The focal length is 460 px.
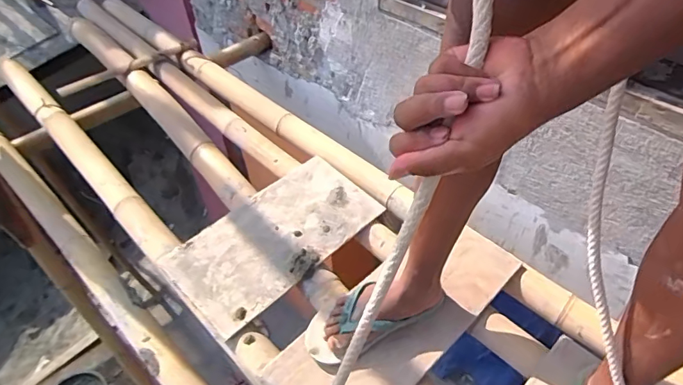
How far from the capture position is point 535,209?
110.2cm

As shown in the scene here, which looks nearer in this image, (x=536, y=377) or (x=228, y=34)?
(x=536, y=377)

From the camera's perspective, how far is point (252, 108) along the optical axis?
51.41 inches

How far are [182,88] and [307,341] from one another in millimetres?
908

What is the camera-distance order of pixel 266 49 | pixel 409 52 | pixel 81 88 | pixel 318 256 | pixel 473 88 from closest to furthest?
pixel 473 88 < pixel 318 256 < pixel 409 52 < pixel 81 88 < pixel 266 49

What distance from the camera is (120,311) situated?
91.4cm

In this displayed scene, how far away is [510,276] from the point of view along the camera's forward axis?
2.997 ft

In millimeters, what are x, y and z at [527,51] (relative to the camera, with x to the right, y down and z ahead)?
(127, -96, 315)

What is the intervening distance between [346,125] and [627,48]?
121.0 cm

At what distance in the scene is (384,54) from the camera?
3.946 ft

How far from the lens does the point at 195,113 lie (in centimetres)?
132.0

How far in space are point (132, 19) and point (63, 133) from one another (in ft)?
1.86

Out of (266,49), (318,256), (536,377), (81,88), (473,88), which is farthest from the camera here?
(266,49)

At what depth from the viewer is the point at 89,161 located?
1143mm

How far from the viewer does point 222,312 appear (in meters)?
0.87

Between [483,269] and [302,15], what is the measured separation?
0.92 m

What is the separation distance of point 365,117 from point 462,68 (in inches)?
42.85

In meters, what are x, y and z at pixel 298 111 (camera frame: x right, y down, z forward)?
(-0.157, -0.292, 1.673)

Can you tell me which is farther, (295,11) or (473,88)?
(295,11)

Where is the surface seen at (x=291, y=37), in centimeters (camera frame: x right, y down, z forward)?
(-15.9, -49.6, 147.8)

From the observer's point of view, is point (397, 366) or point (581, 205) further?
point (581, 205)

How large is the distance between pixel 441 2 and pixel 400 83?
24.0cm

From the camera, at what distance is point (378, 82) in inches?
50.42
